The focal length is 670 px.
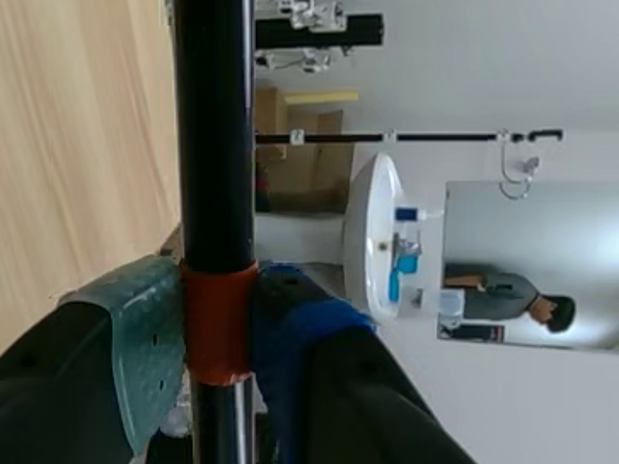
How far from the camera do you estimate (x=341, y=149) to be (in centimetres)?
263.9

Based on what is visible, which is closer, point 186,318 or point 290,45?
point 186,318

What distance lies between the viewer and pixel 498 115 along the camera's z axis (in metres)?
2.50

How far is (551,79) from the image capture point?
2.26m

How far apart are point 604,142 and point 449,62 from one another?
2.409 feet

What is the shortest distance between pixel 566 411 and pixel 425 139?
3.845 ft

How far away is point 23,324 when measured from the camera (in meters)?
0.43

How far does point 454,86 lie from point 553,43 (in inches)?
14.63

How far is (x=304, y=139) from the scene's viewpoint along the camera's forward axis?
1.89m

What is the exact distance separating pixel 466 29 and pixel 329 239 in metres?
0.83

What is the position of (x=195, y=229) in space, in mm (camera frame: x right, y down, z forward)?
(-20, 0, 117)

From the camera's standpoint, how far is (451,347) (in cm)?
247.6

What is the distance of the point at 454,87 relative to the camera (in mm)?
2366

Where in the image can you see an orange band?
[219,328]

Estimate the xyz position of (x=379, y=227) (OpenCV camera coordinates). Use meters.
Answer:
(0.243, -0.013, 2.371)

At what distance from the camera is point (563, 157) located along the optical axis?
100.51 inches

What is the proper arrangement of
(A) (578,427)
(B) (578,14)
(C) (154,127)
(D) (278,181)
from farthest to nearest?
(D) (278,181)
(A) (578,427)
(B) (578,14)
(C) (154,127)

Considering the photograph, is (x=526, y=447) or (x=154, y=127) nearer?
(x=154, y=127)
